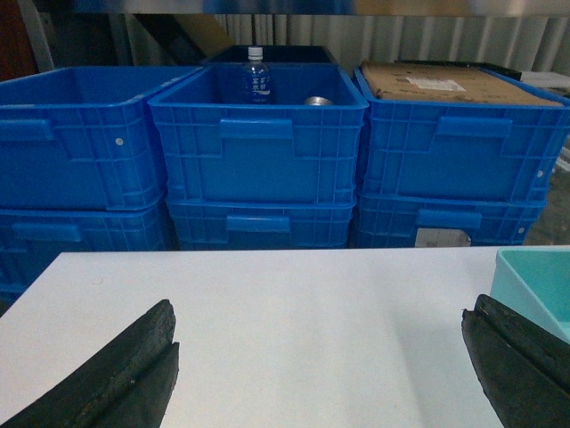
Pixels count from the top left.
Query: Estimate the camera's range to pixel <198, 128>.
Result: 52.0 cm
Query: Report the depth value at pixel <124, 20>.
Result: 104.8 cm
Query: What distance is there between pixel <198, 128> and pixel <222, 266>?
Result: 20.3 cm
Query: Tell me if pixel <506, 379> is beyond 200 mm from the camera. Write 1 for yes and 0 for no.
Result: 0
